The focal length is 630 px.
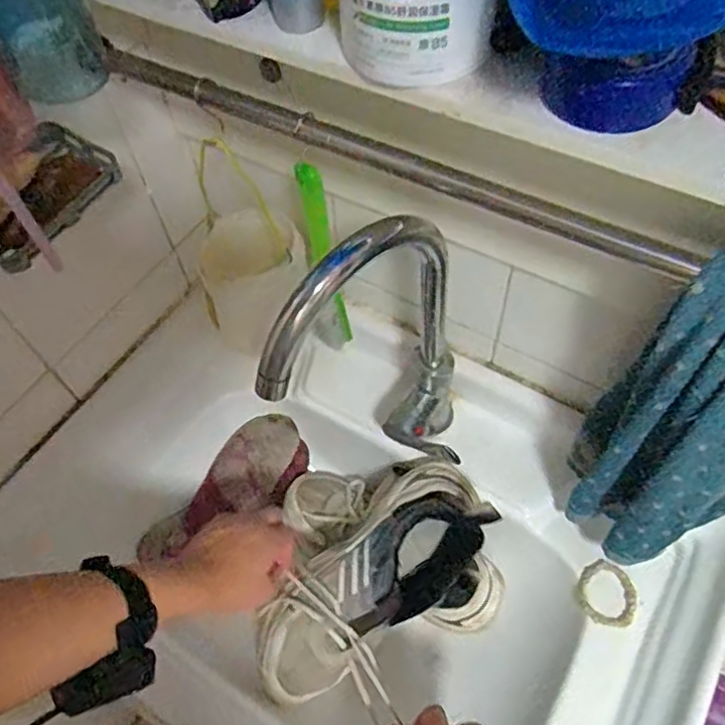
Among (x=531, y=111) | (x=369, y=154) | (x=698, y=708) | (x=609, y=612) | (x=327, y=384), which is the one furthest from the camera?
(x=327, y=384)

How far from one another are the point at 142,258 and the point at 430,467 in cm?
40.5

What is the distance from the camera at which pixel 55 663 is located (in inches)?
16.14

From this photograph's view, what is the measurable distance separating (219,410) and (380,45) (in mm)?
535

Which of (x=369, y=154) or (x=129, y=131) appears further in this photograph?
(x=129, y=131)

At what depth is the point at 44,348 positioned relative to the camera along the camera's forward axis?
676mm

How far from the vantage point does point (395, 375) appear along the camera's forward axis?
74.0 centimetres

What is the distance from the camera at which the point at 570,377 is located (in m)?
0.645

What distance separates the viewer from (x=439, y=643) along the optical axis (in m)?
0.687

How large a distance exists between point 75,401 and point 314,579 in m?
0.339

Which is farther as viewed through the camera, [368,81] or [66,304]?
[66,304]

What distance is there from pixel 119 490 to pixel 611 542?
1.779 feet

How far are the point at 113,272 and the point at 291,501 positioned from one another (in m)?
0.342

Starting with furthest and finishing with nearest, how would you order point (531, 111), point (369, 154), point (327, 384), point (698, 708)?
point (327, 384)
point (698, 708)
point (369, 154)
point (531, 111)

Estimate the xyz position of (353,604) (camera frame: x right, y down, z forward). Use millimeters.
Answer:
(-8, 231, 606)

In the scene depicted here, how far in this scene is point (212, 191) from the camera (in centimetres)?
68.3

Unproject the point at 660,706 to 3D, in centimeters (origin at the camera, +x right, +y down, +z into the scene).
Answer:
(26.3, 30.4, 56.0)

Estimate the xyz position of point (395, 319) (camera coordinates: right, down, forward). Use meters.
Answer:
(0.038, -0.050, 0.740)

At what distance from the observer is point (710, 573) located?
0.616m

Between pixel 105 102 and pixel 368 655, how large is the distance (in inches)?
22.34

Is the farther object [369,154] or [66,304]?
[66,304]

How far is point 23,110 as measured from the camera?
42.0 cm

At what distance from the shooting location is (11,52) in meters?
0.425
